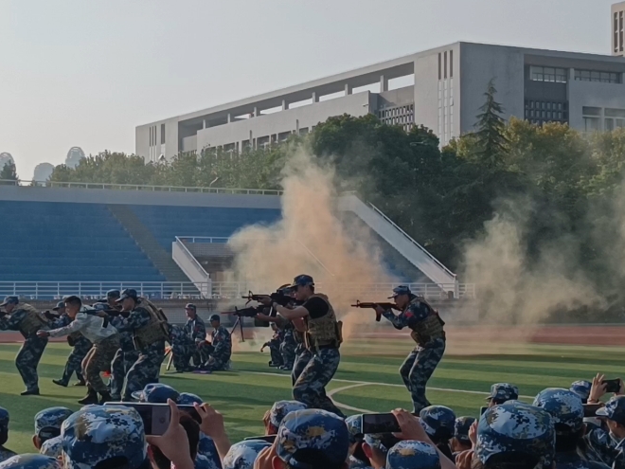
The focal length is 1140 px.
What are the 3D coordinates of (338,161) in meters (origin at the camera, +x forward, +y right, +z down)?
(64.46, 1.47, -4.13)

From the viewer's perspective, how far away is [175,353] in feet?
78.4

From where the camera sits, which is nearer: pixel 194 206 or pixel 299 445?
pixel 299 445

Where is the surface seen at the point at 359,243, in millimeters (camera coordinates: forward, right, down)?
(56248, 2313, 467)

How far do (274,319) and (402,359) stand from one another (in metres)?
13.3

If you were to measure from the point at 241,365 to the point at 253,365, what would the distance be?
26cm

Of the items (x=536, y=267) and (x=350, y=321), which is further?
(x=536, y=267)

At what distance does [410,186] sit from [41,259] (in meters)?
21.7

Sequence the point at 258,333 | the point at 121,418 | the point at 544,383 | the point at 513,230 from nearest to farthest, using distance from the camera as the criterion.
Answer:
the point at 121,418, the point at 544,383, the point at 258,333, the point at 513,230

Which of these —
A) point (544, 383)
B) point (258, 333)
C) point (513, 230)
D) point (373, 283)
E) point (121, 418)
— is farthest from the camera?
point (513, 230)

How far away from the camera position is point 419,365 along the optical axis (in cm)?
1502

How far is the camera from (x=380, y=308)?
16.1 metres

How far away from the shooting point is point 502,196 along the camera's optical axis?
6080 centimetres

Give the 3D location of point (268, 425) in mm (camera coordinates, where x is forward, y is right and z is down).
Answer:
(6665, -258, 1120)

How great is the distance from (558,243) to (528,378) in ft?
109

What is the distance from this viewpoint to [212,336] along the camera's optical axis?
24301 mm

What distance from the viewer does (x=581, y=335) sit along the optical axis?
40183 millimetres

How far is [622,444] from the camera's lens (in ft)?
23.6

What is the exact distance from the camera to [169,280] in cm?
5102

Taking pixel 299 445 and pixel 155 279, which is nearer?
pixel 299 445

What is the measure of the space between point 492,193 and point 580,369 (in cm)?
3758

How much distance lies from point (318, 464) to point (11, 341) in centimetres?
3219

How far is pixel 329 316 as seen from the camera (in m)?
13.9
